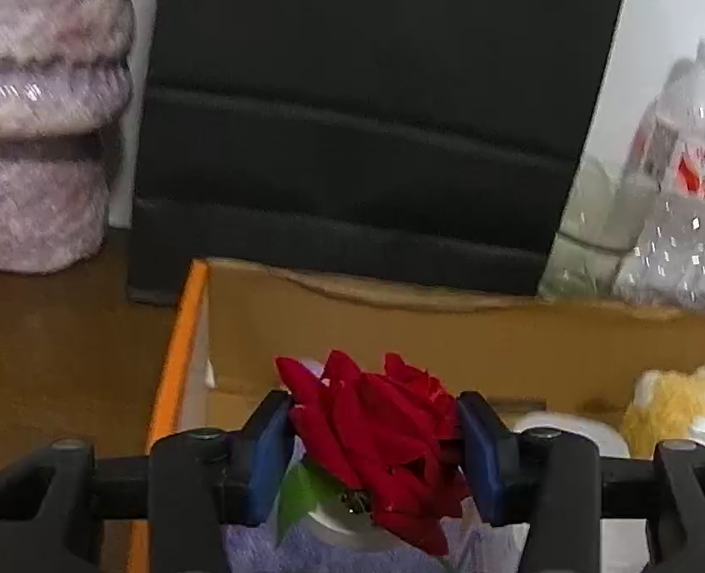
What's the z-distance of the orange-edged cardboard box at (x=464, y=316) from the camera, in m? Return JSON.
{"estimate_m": 0.304}
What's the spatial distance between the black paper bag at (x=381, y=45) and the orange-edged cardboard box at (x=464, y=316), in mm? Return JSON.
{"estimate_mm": 152}
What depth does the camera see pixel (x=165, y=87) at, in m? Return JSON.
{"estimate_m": 0.318}
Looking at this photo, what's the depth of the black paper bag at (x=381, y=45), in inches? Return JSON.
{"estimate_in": 12.7}
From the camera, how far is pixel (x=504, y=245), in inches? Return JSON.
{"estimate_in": 14.9}
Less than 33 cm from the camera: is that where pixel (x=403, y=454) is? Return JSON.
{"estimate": true}
